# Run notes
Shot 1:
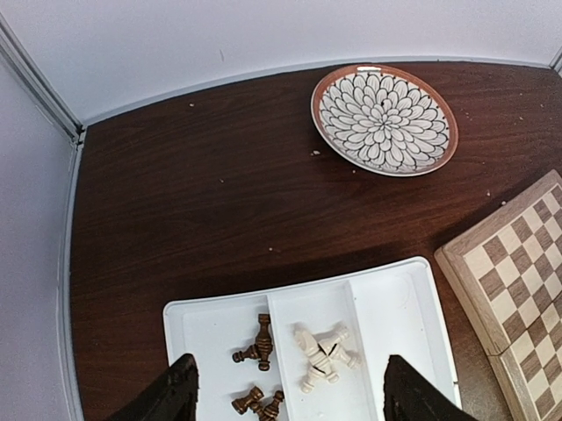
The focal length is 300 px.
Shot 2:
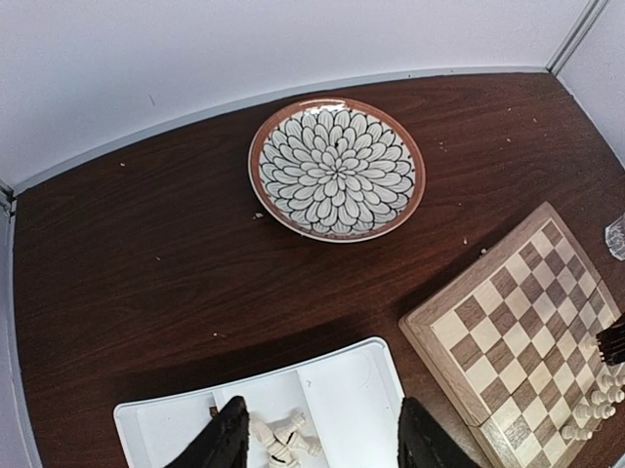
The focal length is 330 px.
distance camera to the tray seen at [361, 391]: 303 millimetres
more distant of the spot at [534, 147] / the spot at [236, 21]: the spot at [534, 147]
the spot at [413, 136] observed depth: 439 millimetres
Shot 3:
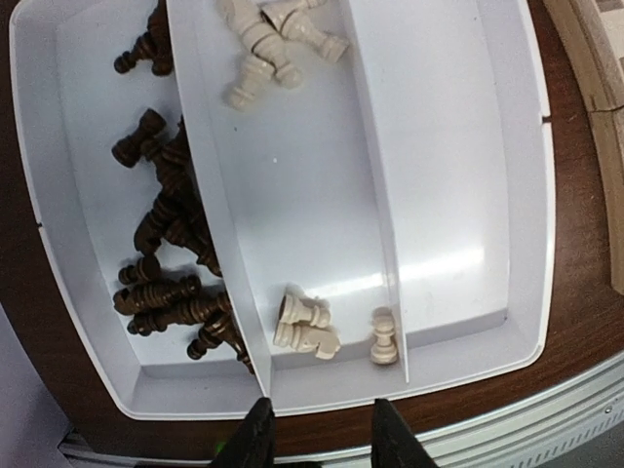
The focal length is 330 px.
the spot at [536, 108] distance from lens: 121 millimetres
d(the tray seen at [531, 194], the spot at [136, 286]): 227 millimetres
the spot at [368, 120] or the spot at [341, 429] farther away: the spot at [341, 429]
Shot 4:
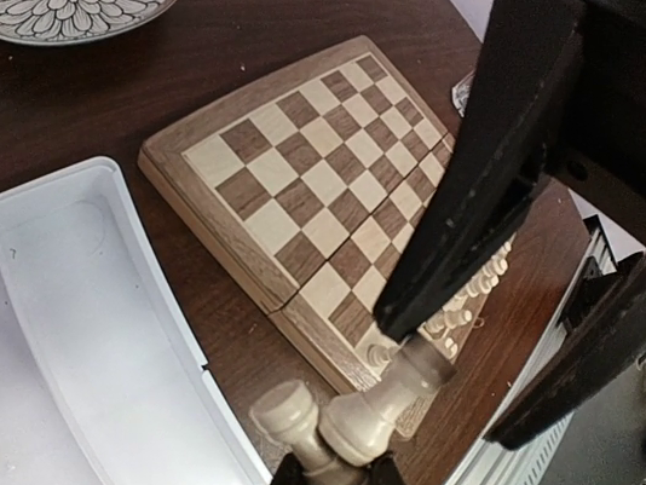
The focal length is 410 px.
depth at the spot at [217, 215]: 257 millimetres
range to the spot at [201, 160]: 263 millimetres
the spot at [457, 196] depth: 72 millimetres
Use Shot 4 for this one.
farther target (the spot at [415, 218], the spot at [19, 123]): the spot at [415, 218]
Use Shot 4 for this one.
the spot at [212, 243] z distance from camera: 262 millimetres
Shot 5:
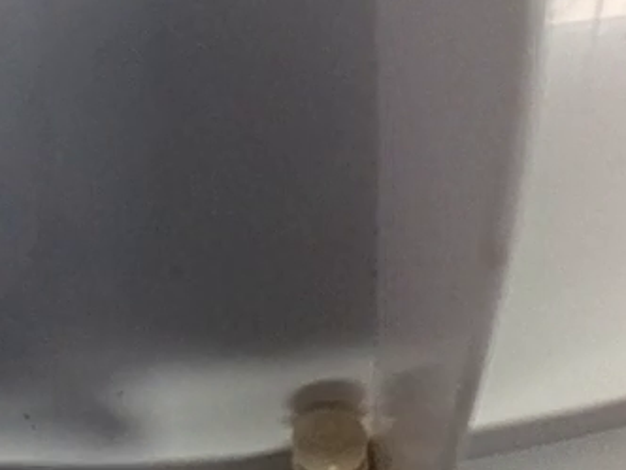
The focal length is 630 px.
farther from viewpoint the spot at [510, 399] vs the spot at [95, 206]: the spot at [510, 399]
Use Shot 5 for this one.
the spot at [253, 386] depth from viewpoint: 89 millimetres
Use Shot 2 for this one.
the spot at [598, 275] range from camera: 353 millimetres
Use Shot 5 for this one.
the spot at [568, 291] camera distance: 84 millimetres
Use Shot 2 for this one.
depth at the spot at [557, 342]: 313 millimetres
